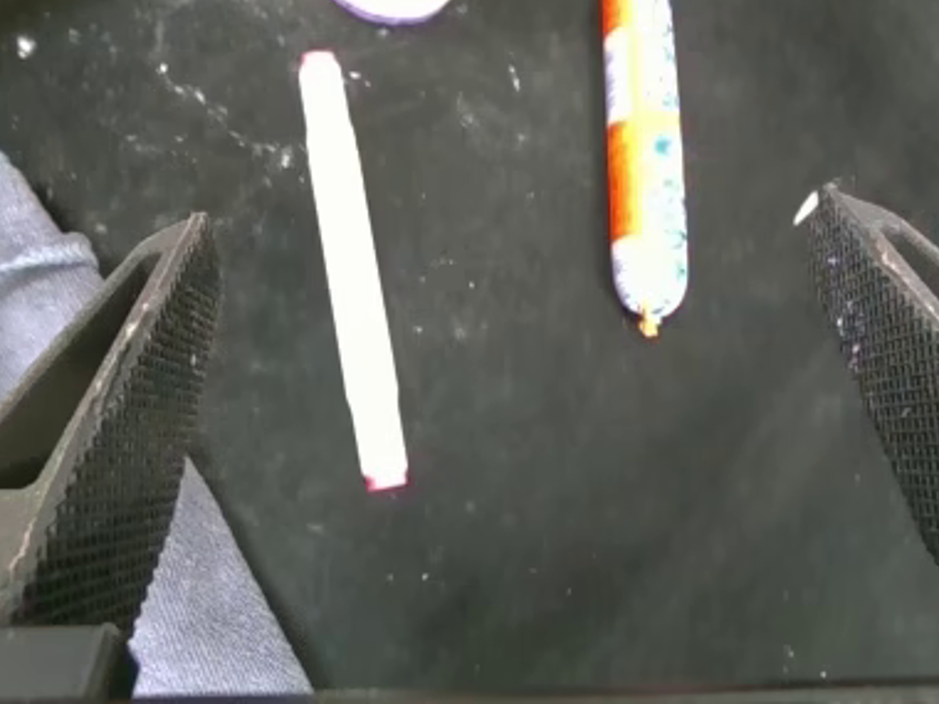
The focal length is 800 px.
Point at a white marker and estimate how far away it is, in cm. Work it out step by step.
Position in the image: (329, 134)
Opposite edges: (317, 54), (387, 488)
Apparent size = √((387 − 317)² + (488 − 54)²) = 440 px
Actual size ≈ 15.5 cm
Distance = focal length × actual size / apparent size = 800 × 15.5 / 440 = 28.2 cm
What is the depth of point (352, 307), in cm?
26.7
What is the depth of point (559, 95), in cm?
33.0
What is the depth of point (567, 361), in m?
0.296
